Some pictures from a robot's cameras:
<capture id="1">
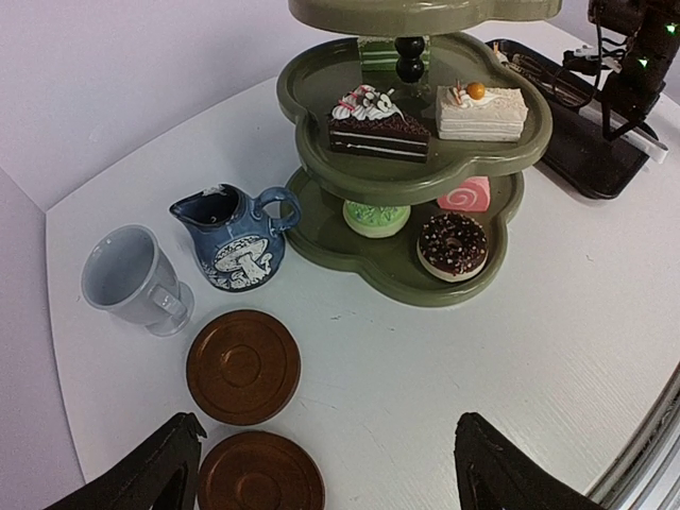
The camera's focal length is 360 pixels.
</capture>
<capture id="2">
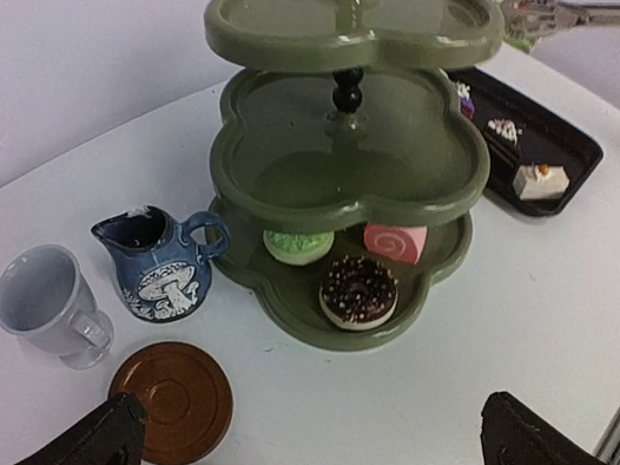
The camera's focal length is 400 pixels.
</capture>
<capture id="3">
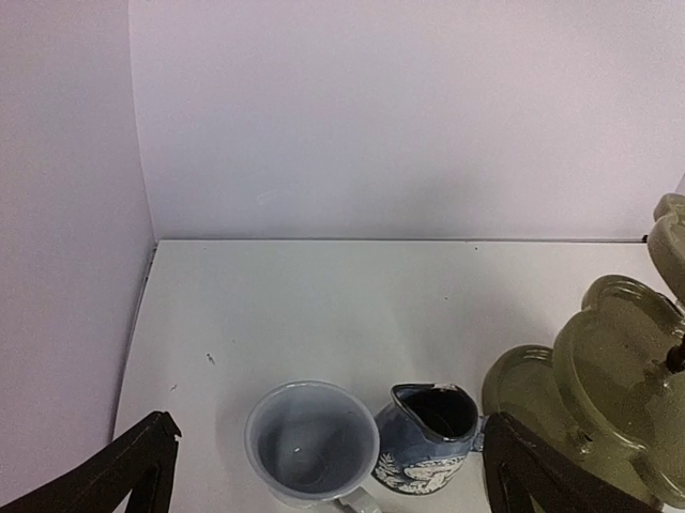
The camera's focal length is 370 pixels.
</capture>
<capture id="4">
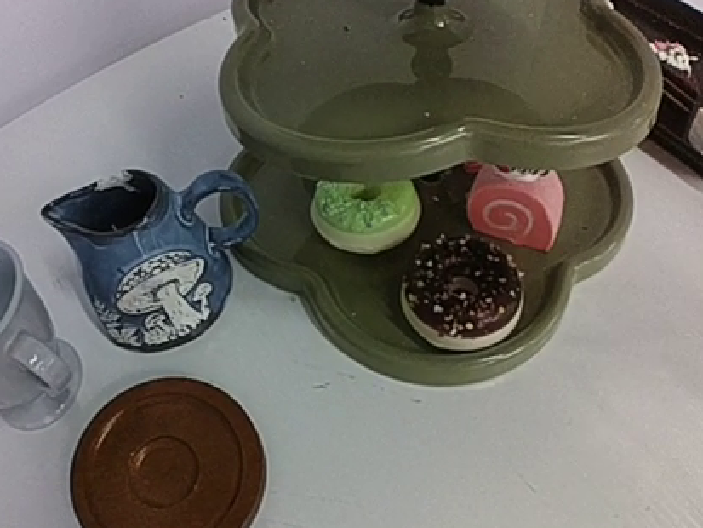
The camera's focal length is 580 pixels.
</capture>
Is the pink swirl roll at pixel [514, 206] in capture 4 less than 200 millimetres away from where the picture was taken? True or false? False
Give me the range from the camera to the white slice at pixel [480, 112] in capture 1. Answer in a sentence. That's 225 millimetres.
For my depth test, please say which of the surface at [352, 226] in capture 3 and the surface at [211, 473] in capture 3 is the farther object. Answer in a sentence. I think the surface at [352, 226] in capture 3.
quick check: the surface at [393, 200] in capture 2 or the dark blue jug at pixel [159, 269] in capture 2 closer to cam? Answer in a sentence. I'd say the surface at [393, 200] in capture 2.
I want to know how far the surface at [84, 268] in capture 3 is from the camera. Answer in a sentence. That's 267 millimetres.
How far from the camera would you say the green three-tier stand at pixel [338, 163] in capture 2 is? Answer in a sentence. The camera is 295 millimetres from the green three-tier stand at pixel [338, 163] in capture 2.
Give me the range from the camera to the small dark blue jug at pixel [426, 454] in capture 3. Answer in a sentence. It's roughly 235 millimetres from the lens.
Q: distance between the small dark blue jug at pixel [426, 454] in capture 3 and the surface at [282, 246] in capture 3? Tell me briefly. Straight line: 342 millimetres.
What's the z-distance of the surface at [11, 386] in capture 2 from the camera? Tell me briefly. About 301 millimetres from the camera.
